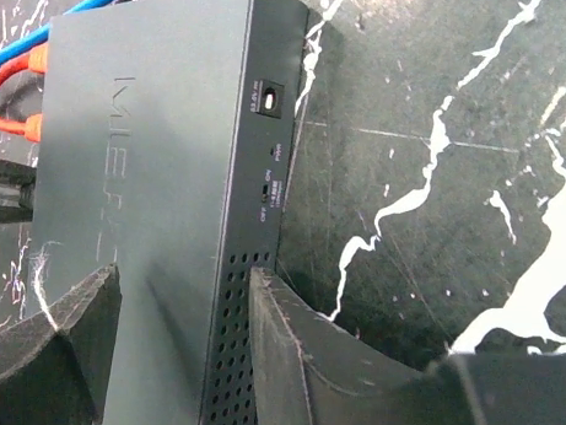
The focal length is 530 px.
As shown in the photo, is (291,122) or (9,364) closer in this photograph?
(9,364)

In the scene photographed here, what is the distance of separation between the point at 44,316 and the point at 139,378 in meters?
0.07

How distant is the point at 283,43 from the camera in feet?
0.49

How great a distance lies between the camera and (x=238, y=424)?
0.16m

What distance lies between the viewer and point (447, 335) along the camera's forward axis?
0.13 meters

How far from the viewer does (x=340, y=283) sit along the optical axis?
0.15 meters

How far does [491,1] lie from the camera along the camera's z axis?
126 mm

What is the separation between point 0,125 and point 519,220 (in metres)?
0.23

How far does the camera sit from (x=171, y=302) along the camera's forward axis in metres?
0.15

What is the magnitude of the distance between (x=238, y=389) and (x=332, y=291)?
0.133 ft

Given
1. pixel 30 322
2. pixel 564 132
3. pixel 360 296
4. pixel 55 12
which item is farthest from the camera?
pixel 55 12

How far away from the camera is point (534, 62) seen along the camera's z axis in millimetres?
121

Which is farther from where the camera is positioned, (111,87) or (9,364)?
(111,87)

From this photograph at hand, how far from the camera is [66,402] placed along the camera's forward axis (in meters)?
0.09

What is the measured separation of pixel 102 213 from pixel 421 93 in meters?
0.10

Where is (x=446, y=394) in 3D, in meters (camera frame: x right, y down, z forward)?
(0.011, 0.012, 0.037)

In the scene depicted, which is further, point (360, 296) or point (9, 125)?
point (9, 125)

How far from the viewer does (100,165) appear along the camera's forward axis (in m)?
0.17

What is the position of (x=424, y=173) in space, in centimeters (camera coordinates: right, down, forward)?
(3.3, -0.9, 13.5)

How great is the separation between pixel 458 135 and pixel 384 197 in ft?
0.07

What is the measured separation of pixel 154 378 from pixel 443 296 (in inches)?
3.33

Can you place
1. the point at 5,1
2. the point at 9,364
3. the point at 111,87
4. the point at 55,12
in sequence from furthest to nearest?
the point at 5,1, the point at 55,12, the point at 111,87, the point at 9,364

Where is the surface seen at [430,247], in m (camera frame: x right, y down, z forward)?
(0.035, 0.008, 0.134)
